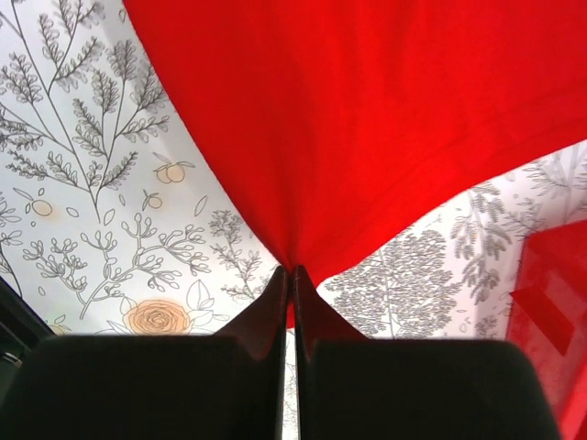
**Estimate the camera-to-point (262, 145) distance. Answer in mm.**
167 mm

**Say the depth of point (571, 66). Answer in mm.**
170 mm

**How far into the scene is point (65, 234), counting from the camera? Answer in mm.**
189 mm

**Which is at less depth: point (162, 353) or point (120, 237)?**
point (162, 353)

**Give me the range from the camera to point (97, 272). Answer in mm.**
205 mm

